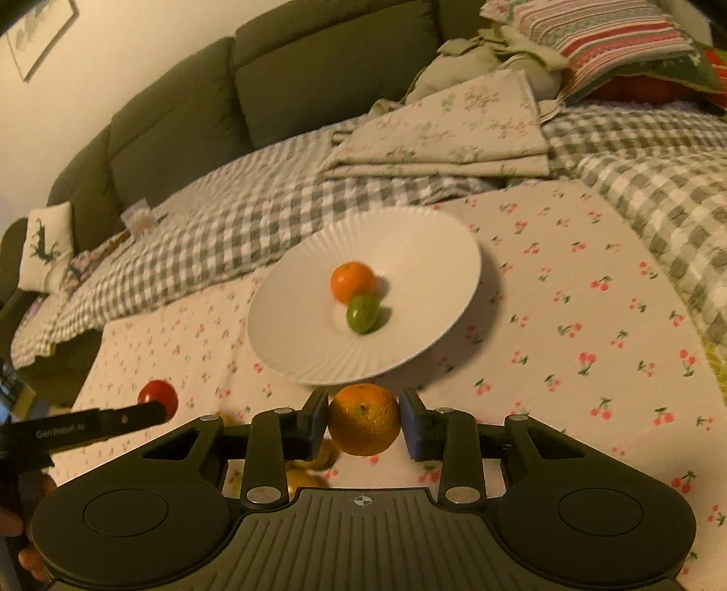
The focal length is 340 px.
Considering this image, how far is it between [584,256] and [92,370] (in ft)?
2.40

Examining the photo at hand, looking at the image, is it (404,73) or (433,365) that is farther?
(404,73)

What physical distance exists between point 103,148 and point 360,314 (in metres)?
1.35

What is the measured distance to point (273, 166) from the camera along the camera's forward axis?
2.010ft

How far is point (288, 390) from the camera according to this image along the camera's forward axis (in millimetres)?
283

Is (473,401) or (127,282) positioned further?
(127,282)

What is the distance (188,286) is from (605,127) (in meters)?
0.65

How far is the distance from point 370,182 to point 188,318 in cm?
31.3

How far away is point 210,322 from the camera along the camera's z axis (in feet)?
1.33

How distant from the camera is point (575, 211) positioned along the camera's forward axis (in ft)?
0.88

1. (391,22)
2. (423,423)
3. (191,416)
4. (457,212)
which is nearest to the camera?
(423,423)

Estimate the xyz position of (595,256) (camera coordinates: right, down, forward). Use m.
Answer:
(0.191, -0.048, 0.231)

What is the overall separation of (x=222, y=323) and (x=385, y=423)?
1.067 feet

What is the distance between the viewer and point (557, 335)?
0.713ft

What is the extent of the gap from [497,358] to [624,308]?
0.11m

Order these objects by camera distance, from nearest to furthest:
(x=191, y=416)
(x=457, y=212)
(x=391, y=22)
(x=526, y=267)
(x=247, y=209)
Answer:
(x=526, y=267), (x=191, y=416), (x=457, y=212), (x=247, y=209), (x=391, y=22)

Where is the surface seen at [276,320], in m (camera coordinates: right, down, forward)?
(-0.082, 0.006, 0.311)

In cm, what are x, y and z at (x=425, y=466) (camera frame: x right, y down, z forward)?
(3.8, 9.5, 19.6)

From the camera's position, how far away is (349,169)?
41.6 centimetres

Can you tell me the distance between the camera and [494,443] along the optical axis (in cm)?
8.4

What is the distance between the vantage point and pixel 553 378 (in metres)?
0.20

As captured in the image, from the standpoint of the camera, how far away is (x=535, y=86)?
14.74 inches

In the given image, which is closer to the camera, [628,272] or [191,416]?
[628,272]
